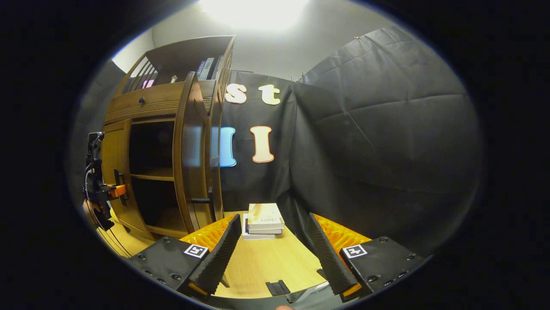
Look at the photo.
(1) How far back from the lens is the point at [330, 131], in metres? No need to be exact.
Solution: 0.77 metres
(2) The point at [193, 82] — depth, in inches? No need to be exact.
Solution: 5 inches
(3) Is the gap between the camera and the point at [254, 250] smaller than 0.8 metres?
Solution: yes
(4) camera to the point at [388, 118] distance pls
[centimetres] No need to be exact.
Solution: 41 centimetres
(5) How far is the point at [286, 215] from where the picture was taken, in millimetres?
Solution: 1174 millimetres
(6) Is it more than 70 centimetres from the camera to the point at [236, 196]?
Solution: yes
